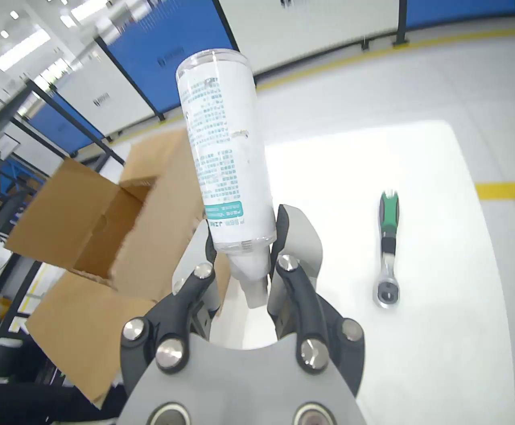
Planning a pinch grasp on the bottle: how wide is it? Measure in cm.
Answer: 3.5 cm.
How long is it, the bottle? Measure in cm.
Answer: 13.5 cm.
